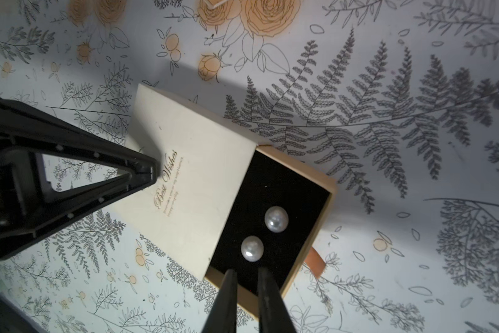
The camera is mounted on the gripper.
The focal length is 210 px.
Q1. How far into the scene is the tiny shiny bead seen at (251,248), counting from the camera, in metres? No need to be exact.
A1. 0.12 m

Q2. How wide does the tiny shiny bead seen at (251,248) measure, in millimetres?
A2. 13 mm

